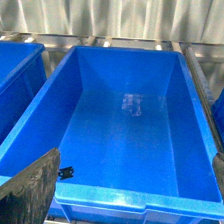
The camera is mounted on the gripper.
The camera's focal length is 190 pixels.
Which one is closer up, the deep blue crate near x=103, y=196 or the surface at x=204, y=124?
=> deep blue crate near x=103, y=196
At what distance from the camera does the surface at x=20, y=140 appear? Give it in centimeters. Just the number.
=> 32.8
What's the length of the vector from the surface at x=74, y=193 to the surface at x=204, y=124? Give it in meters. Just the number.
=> 0.265
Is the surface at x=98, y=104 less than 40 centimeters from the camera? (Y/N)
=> N
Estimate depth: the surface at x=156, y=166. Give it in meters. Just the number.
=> 0.467
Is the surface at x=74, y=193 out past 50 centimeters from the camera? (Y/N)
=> N
